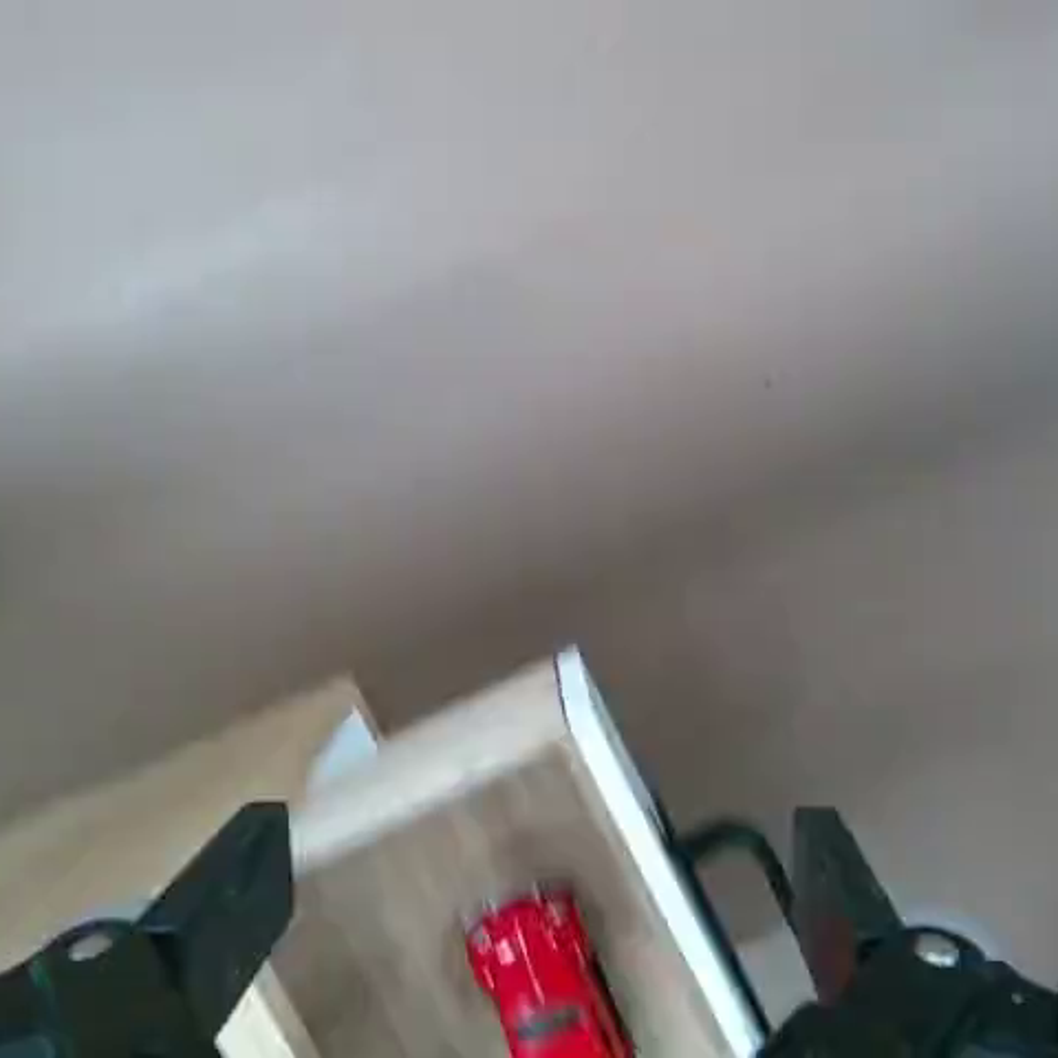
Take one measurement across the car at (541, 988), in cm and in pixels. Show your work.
Real size ~ 4.2 cm
Edge pixels: (496, 1006), (601, 965)
Apparent size = sqrt((601 - 496)**2 + (1006 - 965)**2) = 113 px
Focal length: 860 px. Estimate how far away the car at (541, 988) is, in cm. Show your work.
Depth = focal length * real size / apparent size = 860 * 4.2 / 113 = 32.0 cm
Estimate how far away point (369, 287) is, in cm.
42.6
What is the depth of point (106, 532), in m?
0.435
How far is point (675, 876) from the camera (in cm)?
29.8
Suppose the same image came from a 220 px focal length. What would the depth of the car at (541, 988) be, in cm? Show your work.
Depth = focal length * real size / apparent size = 220 * 4.2 / 113 = 8.2 cm
